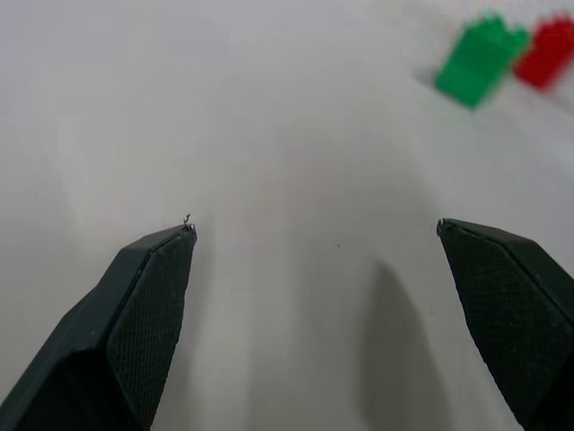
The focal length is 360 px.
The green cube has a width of 1.2 inches.
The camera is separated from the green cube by 7.2 inches.
